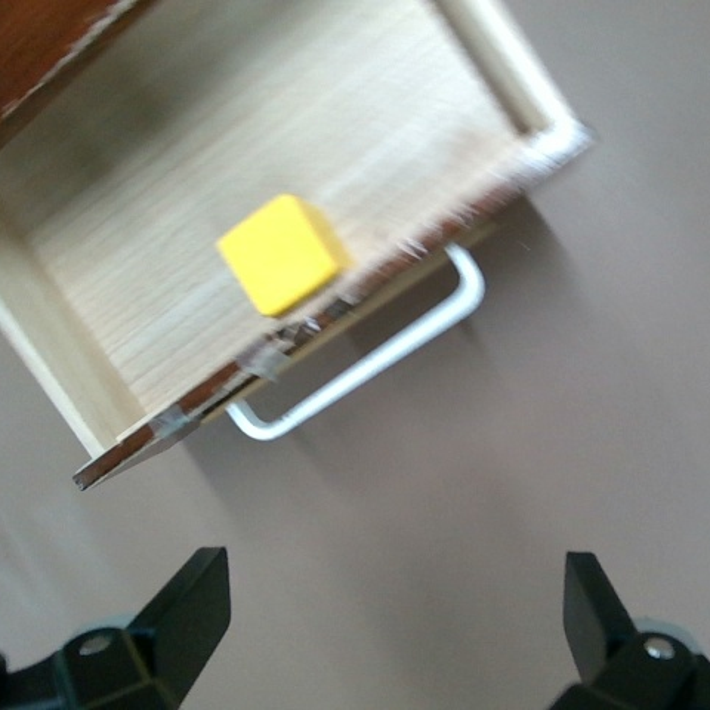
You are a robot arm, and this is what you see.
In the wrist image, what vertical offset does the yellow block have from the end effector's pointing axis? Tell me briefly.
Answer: 9.9 cm up relative to the gripper axis.
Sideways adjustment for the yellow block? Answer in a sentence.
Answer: It comes to 7.1 cm to the left.
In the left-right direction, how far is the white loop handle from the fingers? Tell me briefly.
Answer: Should be 2.6 cm to the right.
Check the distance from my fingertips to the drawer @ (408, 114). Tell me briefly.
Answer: Around 26.3 cm, I'd say.
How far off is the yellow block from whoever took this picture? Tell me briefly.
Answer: 30.3 cm from the camera.
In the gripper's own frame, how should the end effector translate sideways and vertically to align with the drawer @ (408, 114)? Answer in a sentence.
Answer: You'd move 0.6 cm to the left and 18.1 cm up.
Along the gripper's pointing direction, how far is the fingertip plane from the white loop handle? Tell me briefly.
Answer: About 17.6 cm.
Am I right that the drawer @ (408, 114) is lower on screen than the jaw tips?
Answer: No.
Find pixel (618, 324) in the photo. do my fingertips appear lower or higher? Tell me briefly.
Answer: The fingertips are lower in the photo.
